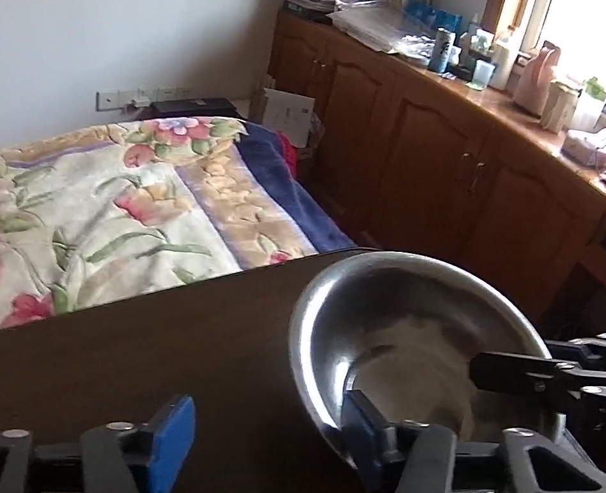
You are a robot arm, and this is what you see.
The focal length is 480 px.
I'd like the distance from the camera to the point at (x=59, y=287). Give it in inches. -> 27.4 in.
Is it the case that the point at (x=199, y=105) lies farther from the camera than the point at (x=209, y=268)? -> Yes.
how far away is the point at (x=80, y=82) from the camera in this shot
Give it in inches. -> 63.4 in.
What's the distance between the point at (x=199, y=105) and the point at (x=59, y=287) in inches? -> 52.4 in.
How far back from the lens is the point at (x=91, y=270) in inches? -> 29.1 in.
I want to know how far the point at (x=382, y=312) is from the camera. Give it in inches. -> 8.5 in.
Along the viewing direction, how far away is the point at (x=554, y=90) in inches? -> 44.8 in.
